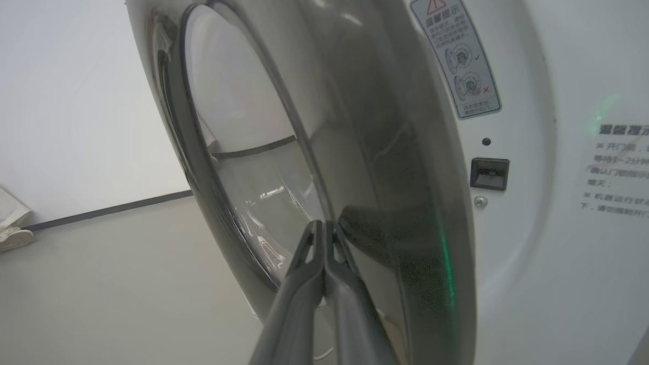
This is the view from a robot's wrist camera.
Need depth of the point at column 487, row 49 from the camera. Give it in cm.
Relative to the camera, the point at column 487, row 49 sits at a depth of 14.1 centimeters.
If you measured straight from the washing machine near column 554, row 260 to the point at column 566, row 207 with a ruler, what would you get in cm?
The washing machine near column 554, row 260 and the point at column 566, row 207 sit about 3.5 centimeters from each other.
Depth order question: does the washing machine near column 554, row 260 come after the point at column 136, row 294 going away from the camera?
nope
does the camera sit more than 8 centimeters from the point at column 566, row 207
yep
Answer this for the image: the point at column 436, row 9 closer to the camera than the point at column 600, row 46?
nope
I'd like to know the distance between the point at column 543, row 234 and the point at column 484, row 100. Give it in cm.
A straight line from the point at column 543, row 234 to the point at column 484, row 100 would be 8.2 centimeters long.
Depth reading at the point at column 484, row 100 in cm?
Relative to the camera, the point at column 484, row 100 sits at a depth of 15.4 centimeters.
